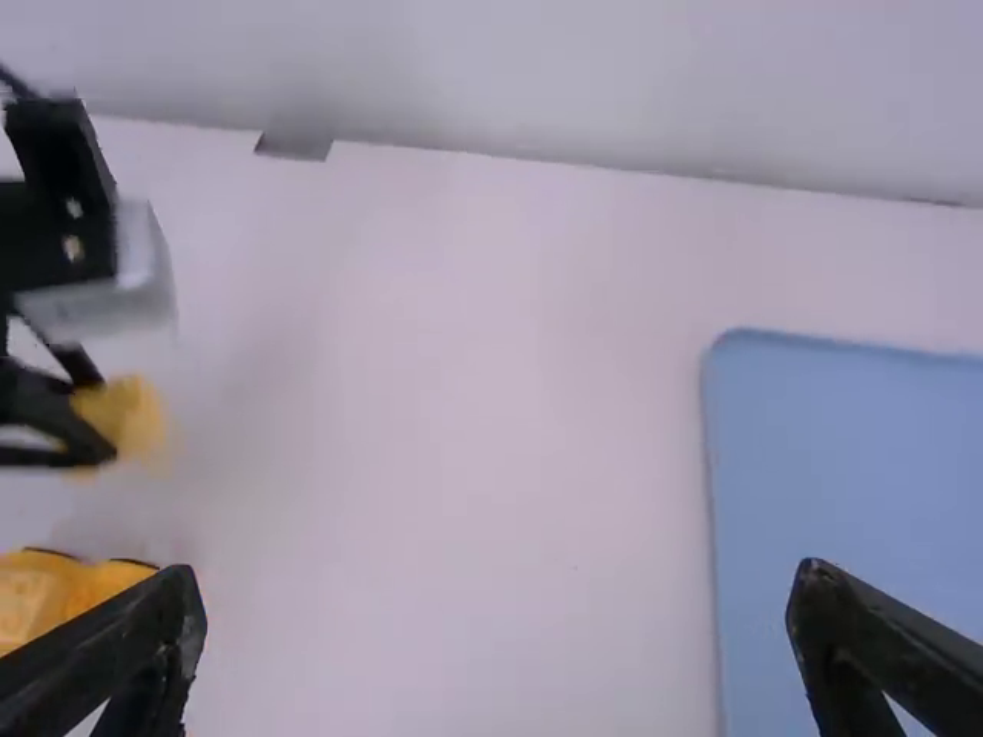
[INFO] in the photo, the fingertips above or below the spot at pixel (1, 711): Above.
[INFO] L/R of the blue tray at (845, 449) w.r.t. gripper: Right.
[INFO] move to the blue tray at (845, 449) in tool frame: 22.6 cm right; 13.9 cm down; 25.8 cm forward.
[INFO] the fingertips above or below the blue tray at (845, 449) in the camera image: Below.
